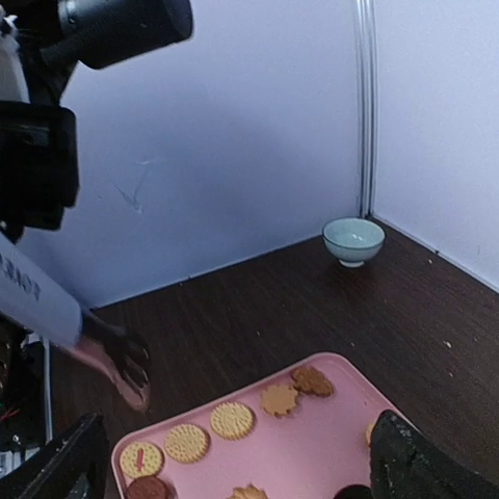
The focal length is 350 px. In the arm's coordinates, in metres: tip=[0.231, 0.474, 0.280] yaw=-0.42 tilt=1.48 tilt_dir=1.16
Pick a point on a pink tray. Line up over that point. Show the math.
Pink tray: at (306, 454)
Going straight down, the gripper lands: below the picture
Gap right in the picture: about 0.046 m
Gap up in the picture: about 0.123 m
Picture right, in the arm's axes = (cos(yaw), sin(yaw)) = (cos(-0.42), sin(-0.42)) = (0.913, -0.408)
Picture up, in the arm's axes = (-sin(yaw), cos(yaw)) = (0.408, 0.913)
Move = gap right * picture right + gap up * picture up = 0.046 * (0.913, -0.408) + 0.123 * (0.408, 0.913) = (0.092, 0.094) m
Goal = tip + move = (0.231, 0.474) + (0.092, 0.094) = (0.323, 0.568) m
Distance to move = sqrt(0.092^2 + 0.094^2) = 0.132 m
Lined up already (within 0.02 m)? 0.132 >= 0.02, so no
